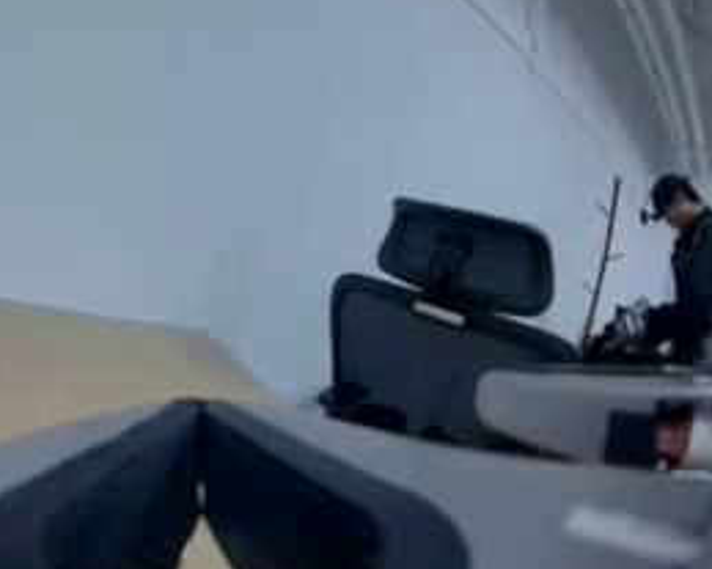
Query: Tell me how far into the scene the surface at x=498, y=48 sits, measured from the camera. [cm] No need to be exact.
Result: It's roughly 179 cm from the lens.
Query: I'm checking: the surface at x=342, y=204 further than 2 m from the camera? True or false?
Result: false
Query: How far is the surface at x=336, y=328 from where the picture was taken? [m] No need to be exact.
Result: The surface at x=336, y=328 sits about 0.98 m away.
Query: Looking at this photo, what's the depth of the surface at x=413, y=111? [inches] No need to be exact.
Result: Looks like 56 in.
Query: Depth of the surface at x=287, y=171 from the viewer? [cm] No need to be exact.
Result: 109 cm from the camera.
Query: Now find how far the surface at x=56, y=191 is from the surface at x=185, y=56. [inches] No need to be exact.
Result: I get 17 in.
